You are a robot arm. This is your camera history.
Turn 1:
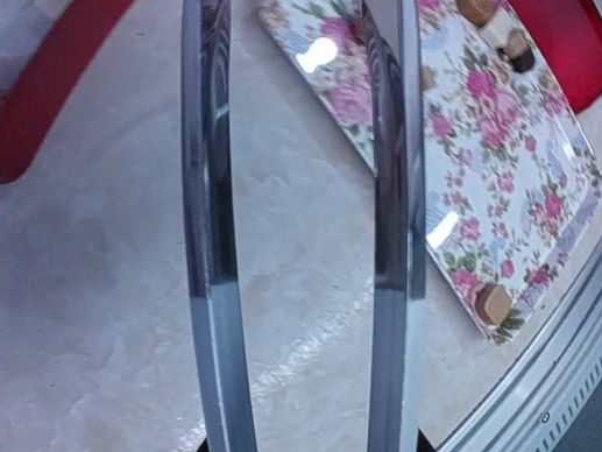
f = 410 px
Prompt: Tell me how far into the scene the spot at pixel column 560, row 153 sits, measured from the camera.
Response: About 316 millimeters.

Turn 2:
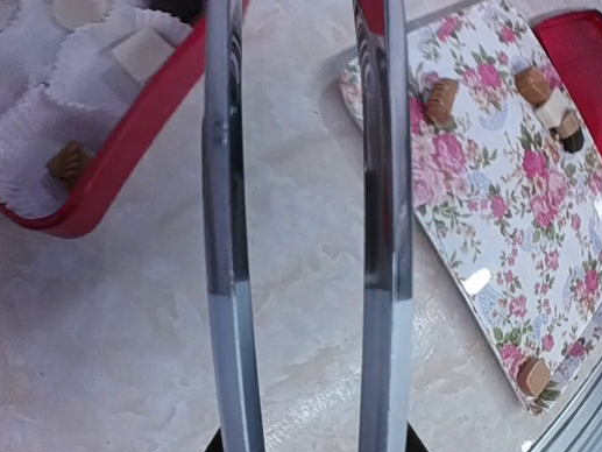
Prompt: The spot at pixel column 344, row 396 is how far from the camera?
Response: About 231 millimeters.

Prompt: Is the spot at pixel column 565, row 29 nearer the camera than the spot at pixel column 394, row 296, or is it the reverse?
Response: The spot at pixel column 394, row 296.

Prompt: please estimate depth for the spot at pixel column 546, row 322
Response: About 280 millimeters.

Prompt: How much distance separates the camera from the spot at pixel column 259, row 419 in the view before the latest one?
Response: About 227 millimeters.

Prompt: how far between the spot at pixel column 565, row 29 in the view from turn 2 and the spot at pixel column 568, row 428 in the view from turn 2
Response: About 397 millimeters.

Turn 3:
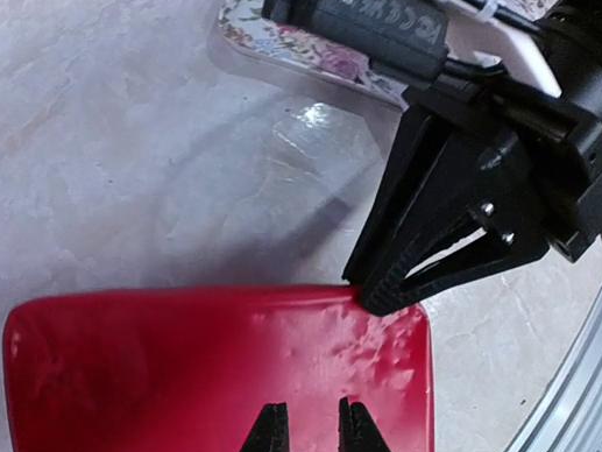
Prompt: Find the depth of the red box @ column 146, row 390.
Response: About 139 millimeters.

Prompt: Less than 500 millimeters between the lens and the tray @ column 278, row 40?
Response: Yes.

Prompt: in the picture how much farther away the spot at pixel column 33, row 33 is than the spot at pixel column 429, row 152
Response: About 54 millimeters.

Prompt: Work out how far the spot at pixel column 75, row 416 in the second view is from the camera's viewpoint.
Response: About 186 millimeters.

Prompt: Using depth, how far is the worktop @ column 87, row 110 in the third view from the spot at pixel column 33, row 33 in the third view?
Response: About 82 millimeters.

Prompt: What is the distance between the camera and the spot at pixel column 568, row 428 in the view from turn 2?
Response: About 285 millimeters.

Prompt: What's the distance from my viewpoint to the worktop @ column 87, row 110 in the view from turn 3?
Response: About 220 millimeters.

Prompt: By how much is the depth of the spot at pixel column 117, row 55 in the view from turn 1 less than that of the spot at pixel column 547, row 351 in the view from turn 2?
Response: 72 millimeters.

